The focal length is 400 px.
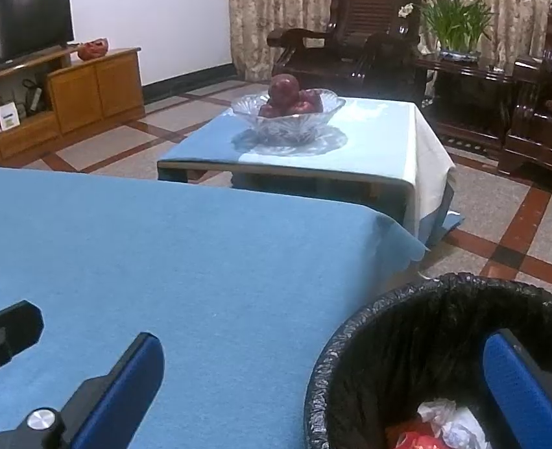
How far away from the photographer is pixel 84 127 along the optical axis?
9.185ft

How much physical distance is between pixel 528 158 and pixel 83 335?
1.985m

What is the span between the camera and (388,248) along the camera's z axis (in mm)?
635

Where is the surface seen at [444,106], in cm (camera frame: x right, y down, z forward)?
(105.0, -75.3, 227.6)

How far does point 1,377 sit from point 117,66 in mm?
2986

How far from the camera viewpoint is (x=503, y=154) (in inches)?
70.10

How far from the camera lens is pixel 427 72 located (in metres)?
2.305

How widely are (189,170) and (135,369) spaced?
83.0 cm

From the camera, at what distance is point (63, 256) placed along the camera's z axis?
1.935 feet

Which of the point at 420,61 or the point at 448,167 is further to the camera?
the point at 420,61

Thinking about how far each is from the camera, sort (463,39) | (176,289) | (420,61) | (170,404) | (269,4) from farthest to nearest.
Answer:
(269,4) > (420,61) > (463,39) > (176,289) > (170,404)

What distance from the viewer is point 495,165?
190.3 centimetres

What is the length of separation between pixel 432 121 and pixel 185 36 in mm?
2609

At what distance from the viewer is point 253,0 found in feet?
11.576

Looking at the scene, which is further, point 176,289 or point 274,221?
point 274,221

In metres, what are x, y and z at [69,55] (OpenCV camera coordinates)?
(-1.692, -1.319, 2.672)

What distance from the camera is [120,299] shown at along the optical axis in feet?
1.625

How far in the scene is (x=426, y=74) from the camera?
7.605 feet

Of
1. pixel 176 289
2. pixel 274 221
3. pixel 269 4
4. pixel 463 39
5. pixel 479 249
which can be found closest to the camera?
pixel 176 289

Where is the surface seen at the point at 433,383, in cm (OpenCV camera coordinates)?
(20.0, 20.9, 45.9)

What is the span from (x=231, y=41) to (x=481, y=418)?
4.282m

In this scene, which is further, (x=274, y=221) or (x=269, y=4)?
(x=269, y=4)

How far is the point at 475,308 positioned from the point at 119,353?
16.26 inches
